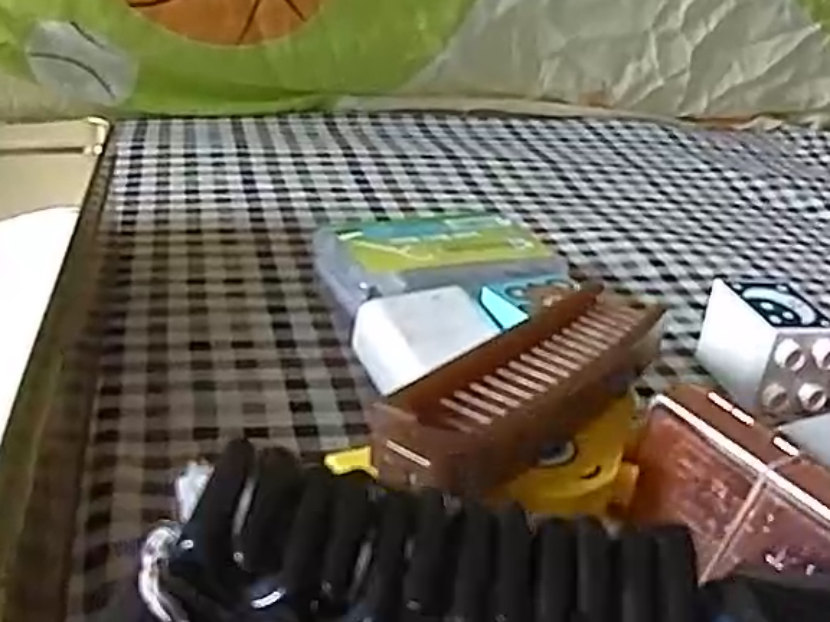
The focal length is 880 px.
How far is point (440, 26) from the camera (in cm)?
48.9
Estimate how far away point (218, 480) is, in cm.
10.7
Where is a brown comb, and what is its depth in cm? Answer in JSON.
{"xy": [477, 418], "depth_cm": 17.0}
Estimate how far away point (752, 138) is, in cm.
58.2
